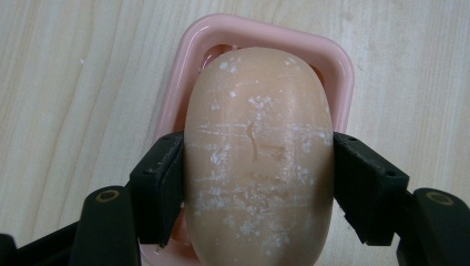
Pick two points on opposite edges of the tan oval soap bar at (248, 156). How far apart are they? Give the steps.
Physical size ≈ 5.1 cm
Edges: (185, 156), (333, 156)
Apparent size = 333 - 185 = 148 px
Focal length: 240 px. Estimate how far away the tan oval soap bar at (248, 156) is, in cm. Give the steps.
Distance from the camera = focal length * physical size / apparent size = 240 * 5.1 / 148 = 8.3 cm
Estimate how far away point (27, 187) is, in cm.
13.9
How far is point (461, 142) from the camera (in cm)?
14.4
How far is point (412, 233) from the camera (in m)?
0.062
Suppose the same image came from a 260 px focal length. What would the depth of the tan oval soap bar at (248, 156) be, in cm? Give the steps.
Distance from the camera = focal length * physical size / apparent size = 260 * 5.1 / 148 = 9.0 cm
